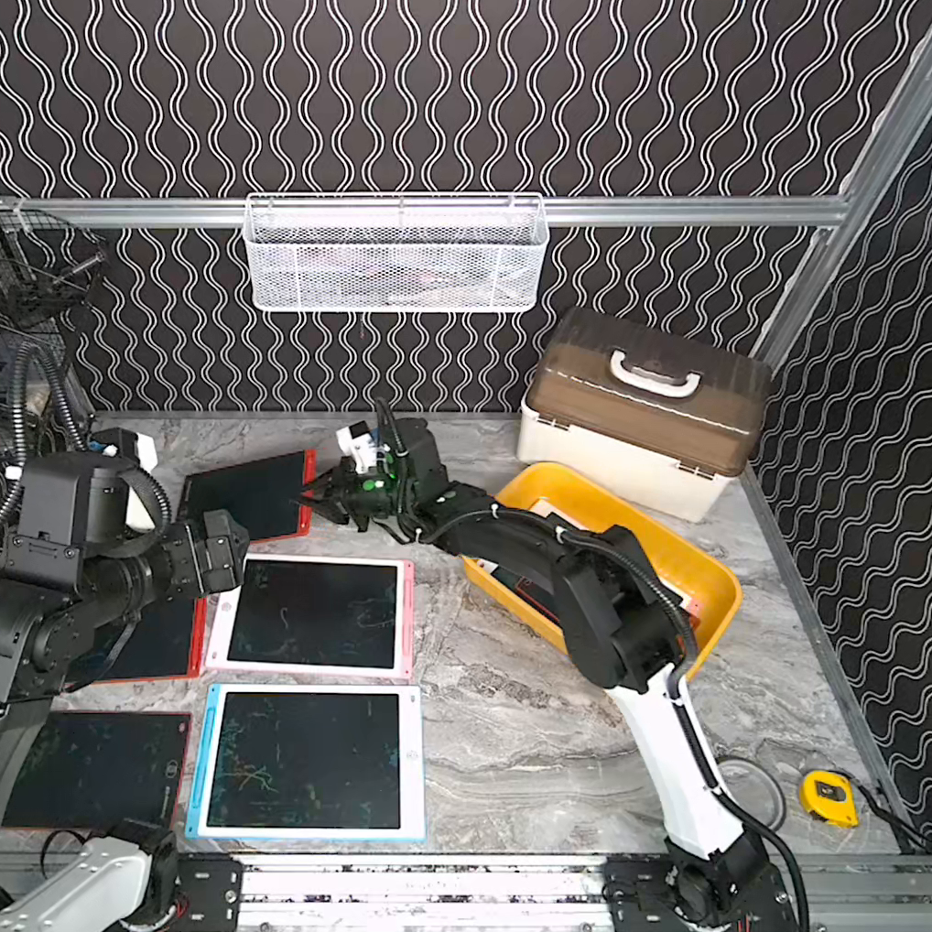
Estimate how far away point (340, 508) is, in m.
0.883
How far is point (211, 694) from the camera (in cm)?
90.4
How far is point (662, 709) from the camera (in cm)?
63.3
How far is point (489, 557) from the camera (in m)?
0.730
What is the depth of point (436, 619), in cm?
98.1
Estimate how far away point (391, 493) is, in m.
0.866
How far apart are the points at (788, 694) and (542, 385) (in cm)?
53.5
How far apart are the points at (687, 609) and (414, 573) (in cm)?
39.2
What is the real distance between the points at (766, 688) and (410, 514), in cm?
54.9
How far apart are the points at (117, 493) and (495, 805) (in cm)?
61.1
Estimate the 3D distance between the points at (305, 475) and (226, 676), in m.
0.293
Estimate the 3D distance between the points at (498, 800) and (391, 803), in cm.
13.0
